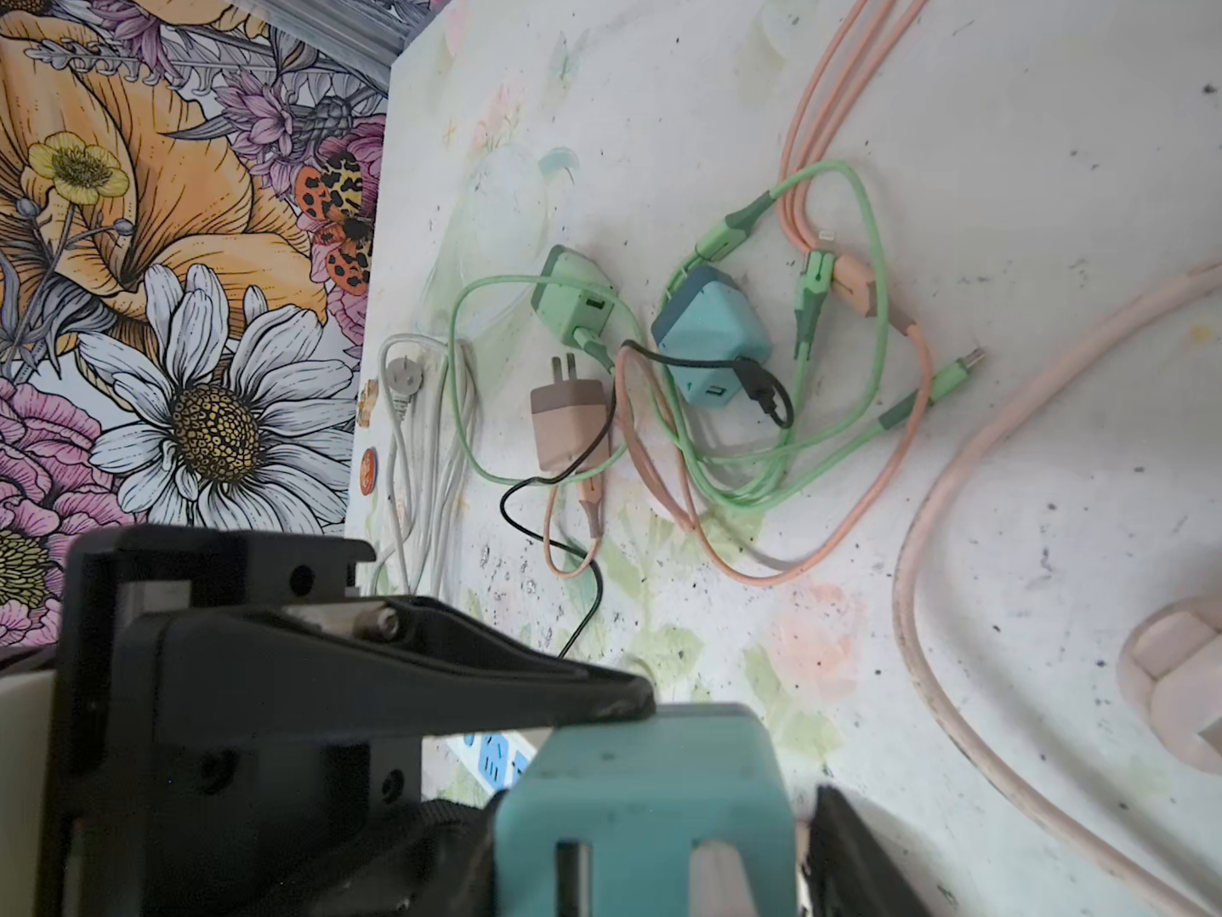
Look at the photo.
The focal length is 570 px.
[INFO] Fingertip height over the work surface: 13.9 cm
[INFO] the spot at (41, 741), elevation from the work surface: 21.4 cm
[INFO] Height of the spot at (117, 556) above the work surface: 20.6 cm
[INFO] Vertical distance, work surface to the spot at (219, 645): 19.3 cm
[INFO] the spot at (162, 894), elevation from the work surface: 19.8 cm
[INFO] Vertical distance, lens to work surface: 20.7 cm
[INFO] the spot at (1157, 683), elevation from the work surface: 3.2 cm
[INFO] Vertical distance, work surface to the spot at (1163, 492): 0.0 cm
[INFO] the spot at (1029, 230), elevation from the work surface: 0.0 cm
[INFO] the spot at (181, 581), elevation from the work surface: 19.6 cm
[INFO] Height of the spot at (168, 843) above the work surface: 19.7 cm
